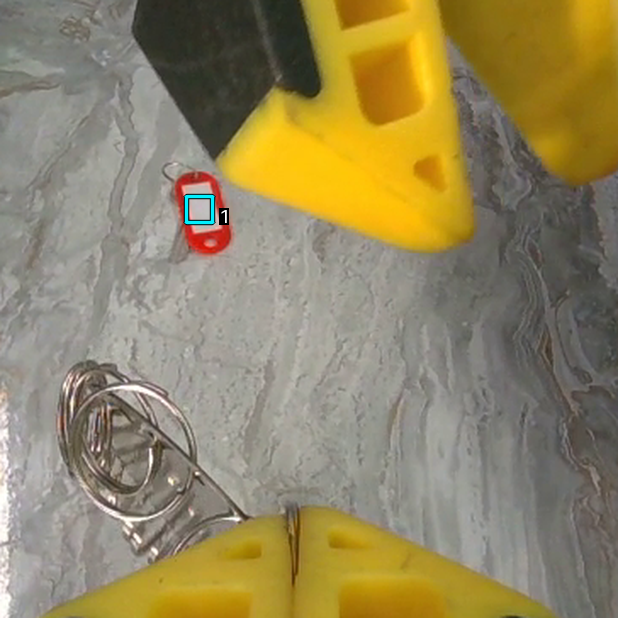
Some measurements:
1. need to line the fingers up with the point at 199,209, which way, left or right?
Left
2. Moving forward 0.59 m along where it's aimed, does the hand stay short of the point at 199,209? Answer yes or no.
No
